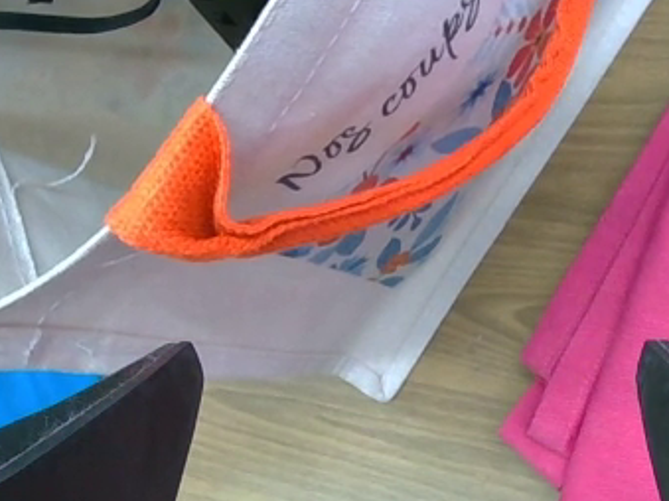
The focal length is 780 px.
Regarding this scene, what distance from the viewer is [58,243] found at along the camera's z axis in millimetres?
251

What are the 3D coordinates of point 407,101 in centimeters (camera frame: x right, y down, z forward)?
(2.4, -4.9, 25.5)

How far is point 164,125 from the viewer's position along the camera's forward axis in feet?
1.239

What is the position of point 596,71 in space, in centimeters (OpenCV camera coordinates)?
(13.8, -9.5, 39.6)

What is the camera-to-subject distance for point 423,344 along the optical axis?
41.0 cm

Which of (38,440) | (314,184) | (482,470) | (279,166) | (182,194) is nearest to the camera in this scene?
(38,440)

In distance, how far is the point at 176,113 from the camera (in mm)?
380

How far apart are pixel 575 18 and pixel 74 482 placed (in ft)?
0.806

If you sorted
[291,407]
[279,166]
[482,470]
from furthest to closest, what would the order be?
[291,407]
[482,470]
[279,166]

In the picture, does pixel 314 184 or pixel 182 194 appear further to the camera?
pixel 314 184

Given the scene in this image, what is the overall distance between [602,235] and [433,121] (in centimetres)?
12.8

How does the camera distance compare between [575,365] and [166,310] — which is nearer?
[166,310]

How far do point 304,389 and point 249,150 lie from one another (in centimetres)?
25.6

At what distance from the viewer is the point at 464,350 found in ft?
1.318

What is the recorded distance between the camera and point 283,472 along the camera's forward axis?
0.437m

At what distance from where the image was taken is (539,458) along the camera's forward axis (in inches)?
13.54

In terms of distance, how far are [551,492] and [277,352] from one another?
0.151 m

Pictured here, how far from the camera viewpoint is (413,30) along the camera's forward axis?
0.226 m

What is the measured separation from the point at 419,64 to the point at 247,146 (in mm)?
68

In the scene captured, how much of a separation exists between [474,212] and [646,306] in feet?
0.361

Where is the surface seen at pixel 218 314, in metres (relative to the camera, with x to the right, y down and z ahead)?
(-0.041, 0.023, 0.286)

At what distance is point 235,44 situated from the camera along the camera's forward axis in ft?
0.873

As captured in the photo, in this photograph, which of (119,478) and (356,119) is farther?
(356,119)
